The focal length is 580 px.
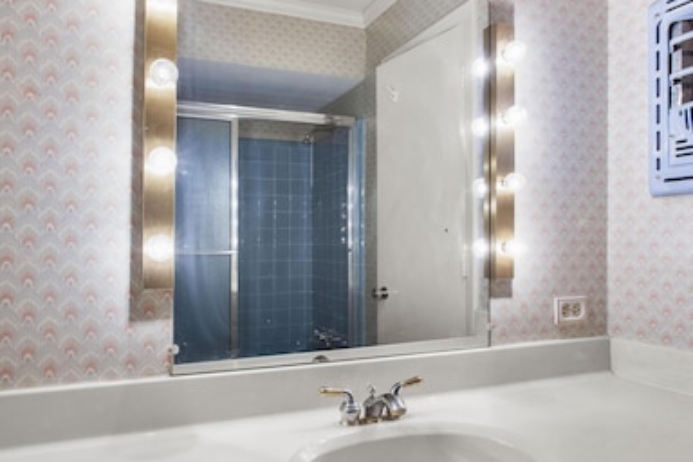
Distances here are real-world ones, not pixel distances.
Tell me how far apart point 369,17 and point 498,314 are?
0.84m

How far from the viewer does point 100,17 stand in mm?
1164

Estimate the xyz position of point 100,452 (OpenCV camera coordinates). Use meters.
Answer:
(-0.46, 0.41, 1.05)

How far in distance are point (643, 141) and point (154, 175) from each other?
1313 millimetres

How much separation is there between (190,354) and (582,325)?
3.66 feet

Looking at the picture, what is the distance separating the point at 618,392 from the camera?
150 cm

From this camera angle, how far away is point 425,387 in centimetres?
143

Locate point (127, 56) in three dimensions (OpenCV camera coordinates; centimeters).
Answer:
(-45, -36, 119)

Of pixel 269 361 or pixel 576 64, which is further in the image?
pixel 576 64

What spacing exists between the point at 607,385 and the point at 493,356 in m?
0.33

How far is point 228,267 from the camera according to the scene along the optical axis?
1241 mm

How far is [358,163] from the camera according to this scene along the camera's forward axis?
137 centimetres

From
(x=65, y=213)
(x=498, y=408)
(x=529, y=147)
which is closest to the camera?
(x=65, y=213)

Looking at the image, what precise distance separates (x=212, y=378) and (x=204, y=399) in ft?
0.15

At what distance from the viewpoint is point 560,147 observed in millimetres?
1671

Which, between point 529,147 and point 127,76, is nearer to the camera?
point 127,76

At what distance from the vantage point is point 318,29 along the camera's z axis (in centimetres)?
135

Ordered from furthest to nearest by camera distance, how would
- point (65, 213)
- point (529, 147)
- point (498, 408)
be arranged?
1. point (529, 147)
2. point (498, 408)
3. point (65, 213)

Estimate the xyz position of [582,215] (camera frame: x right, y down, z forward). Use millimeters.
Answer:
(682, -44, 1695)

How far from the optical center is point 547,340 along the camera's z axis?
1.64m

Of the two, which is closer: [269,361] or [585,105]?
[269,361]

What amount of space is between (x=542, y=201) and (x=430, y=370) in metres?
0.59

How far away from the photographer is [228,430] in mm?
1170
